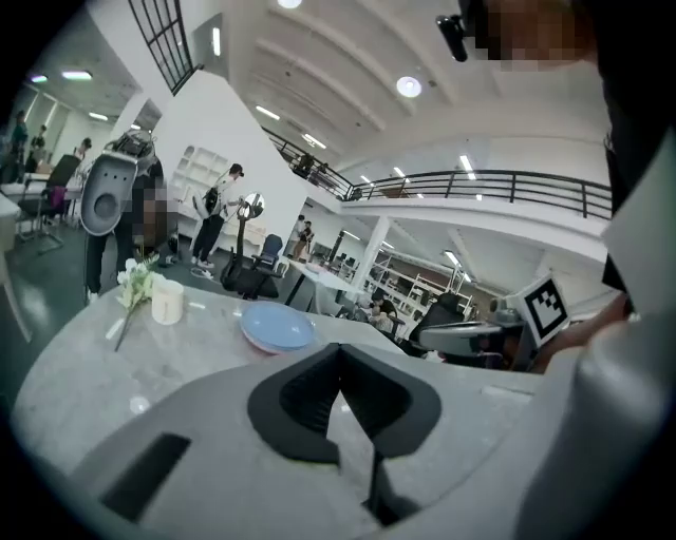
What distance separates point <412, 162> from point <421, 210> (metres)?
I get 3.82m.
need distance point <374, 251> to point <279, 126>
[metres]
They're about 7.59m apart.
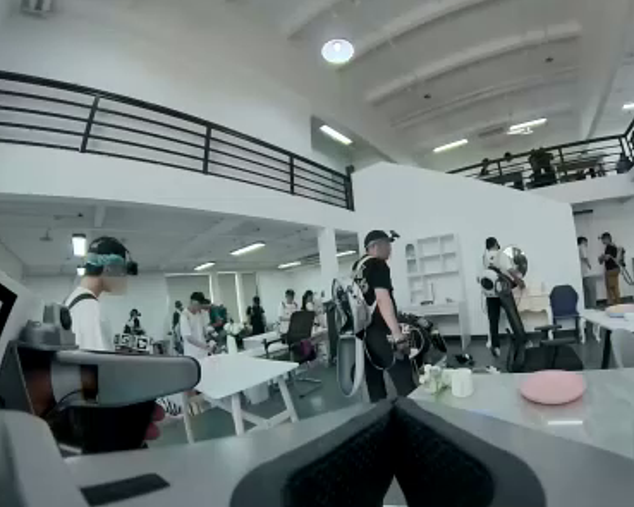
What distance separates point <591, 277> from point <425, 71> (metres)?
I get 6.11m.
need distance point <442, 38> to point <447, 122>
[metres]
They're about 3.13m apart.
